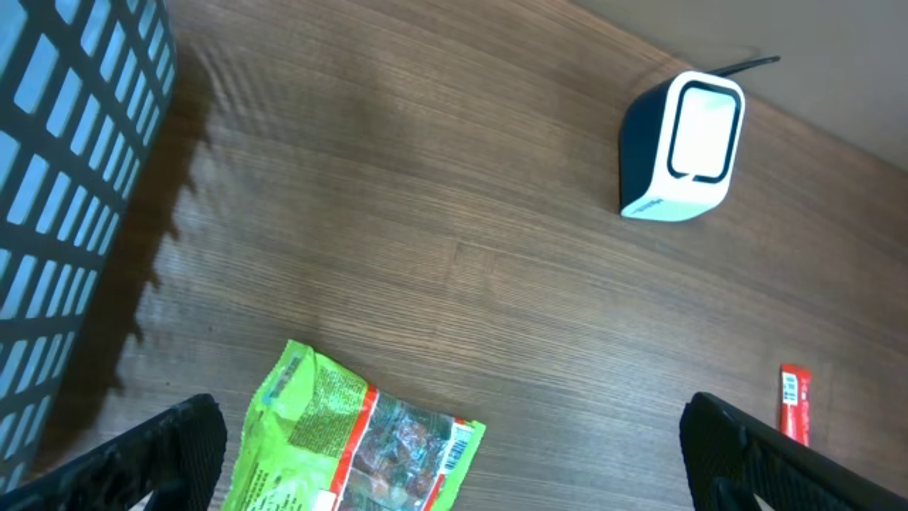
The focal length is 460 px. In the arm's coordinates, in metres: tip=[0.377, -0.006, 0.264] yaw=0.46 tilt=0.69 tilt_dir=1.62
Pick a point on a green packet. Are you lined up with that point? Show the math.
Green packet: pixel (345, 452)
Where the gripper would land if it went straight down: (340, 354)
Gap right in the image ≈ 0.003 m
Gap up in the image ≈ -0.065 m
Image right, in the arm's axes = (cos(yaw), sin(yaw)) = (cos(0.46), sin(0.46)) = (0.896, 0.444)
Image up, in the arm's axes = (-sin(yaw), cos(yaw)) = (-0.444, 0.896)
Move = gap right · image right + gap up · image up = 0.003 · (0.896, 0.444) + (-0.065) · (-0.444, 0.896) = (0.032, -0.057) m
New position = tip + move = (0.377, -0.006) + (0.032, -0.057) = (0.409, -0.063) m
Length of the move = √(0.032² + (-0.057)²) = 0.065 m
Lined up (within 0.02 m)? 0.065 ≥ 0.02, so no
